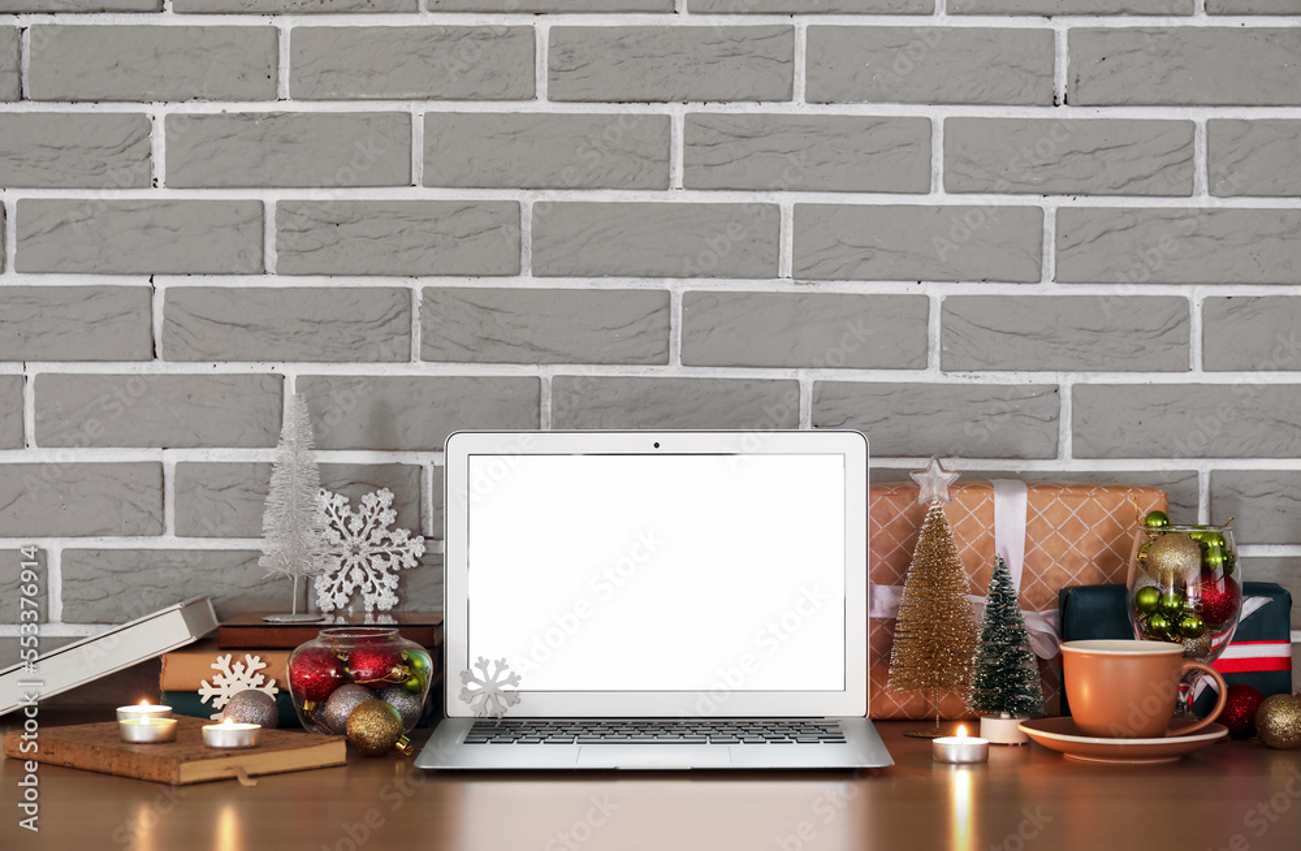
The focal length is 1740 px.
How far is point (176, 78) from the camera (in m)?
1.498
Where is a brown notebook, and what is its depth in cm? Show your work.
Pixel: (306, 633)
Edge pixels: (217, 633), (441, 622)
Apparent size = √((441 - 217)² + (633 - 622)²) = 224 px
Physical size ≈ 17.7 cm
Distance = focal length × physical size / apparent size = 1740 × 17.7 / 224 = 137.5 cm
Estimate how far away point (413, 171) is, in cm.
149.8
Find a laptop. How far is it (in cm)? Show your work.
Pixel: (655, 603)
Edge pixels: (448, 607), (865, 595)
Apparent size = √((865 - 448)² + (607 - 595)²) = 417 px
Physical size ≈ 32.3 cm
Distance = focal length × physical size / apparent size = 1740 × 32.3 / 417 = 134.8 cm
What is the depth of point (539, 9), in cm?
149.8
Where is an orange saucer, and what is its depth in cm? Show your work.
Pixel: (1119, 747)
Edge pixels: (1025, 734), (1223, 737)
Apparent size = √((1223 - 1025)² + (737 - 734)²) = 198 px
Physical size ≈ 14.2 cm
Distance = focal length × physical size / apparent size = 1740 × 14.2 / 198 = 124.8 cm
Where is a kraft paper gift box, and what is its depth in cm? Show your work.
Pixel: (1027, 547)
Edge pixels: (871, 622), (1159, 489)
Apparent size = √((1159 - 871)² + (622 - 489)²) = 317 px
Physical size ≈ 25.8 cm
Distance = focal length × physical size / apparent size = 1740 × 25.8 / 317 = 141.6 cm
